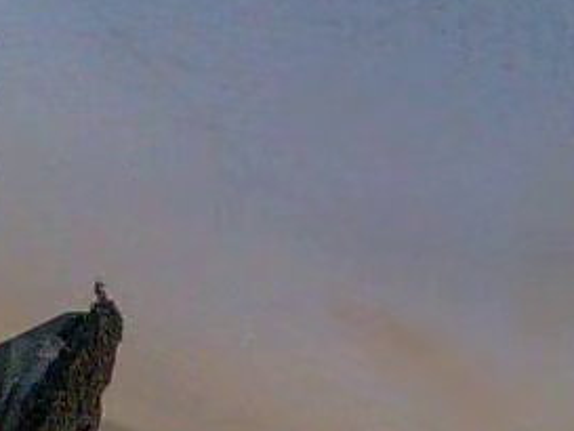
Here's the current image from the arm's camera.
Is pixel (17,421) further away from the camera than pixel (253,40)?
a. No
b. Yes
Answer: a
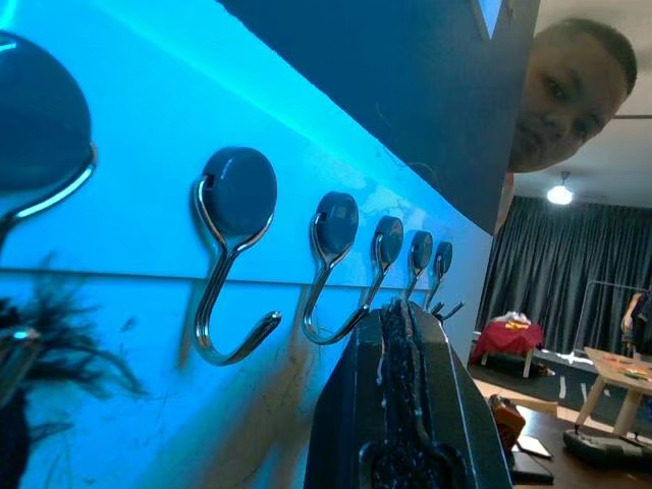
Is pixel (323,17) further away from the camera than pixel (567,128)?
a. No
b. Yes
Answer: a
